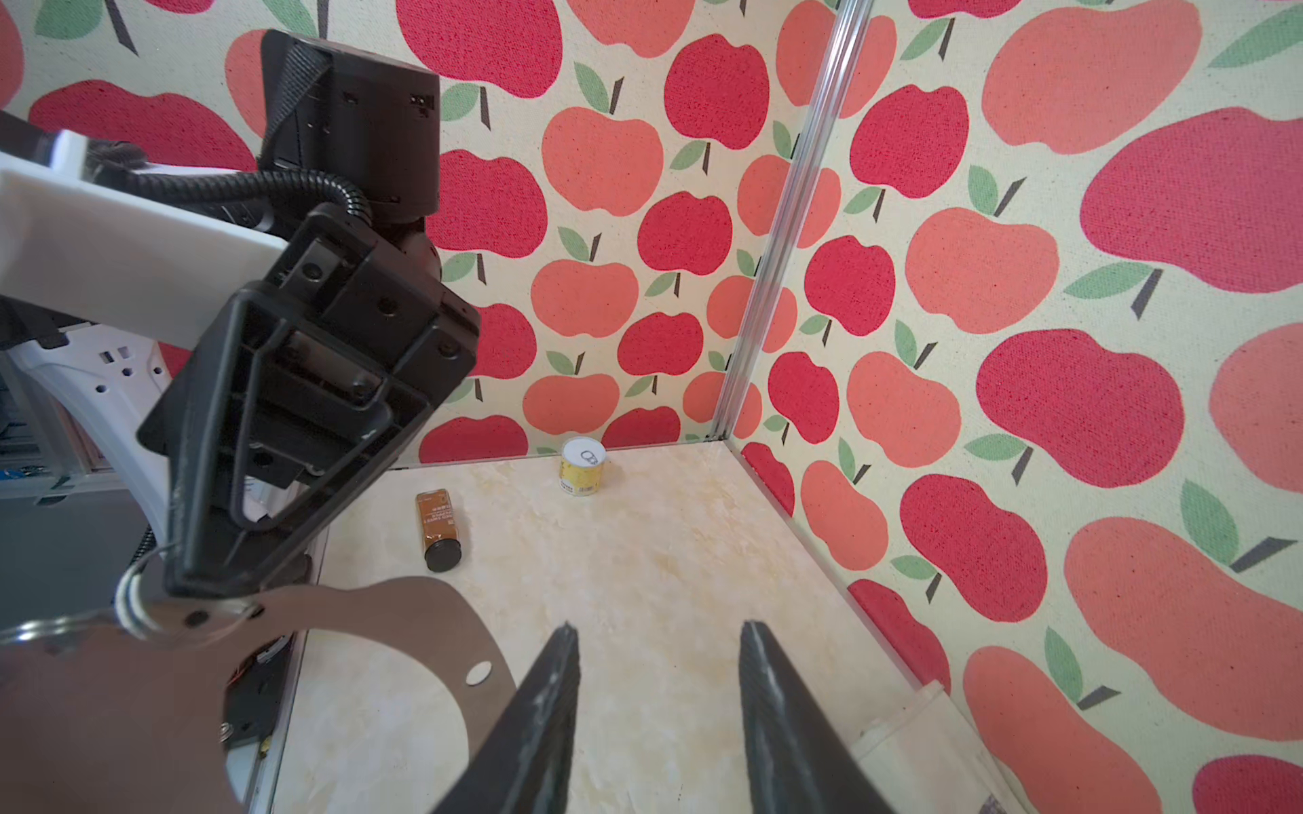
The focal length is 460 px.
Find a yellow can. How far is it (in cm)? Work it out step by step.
Location: (582, 467)
Opposite edges: (574, 494), (589, 438)
Apparent size = sqrt((589 - 574)^2 + (494 - 438)^2) = 58 px
True size ≈ 9.3 cm
Depth = focal length * true size / apparent size = 460 * 9.3 / 58 = 73.8 cm
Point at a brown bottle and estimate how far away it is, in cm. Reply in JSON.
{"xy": [438, 524], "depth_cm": 61.1}
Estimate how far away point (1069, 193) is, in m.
0.501
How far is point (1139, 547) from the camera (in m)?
0.451
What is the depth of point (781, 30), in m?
0.701
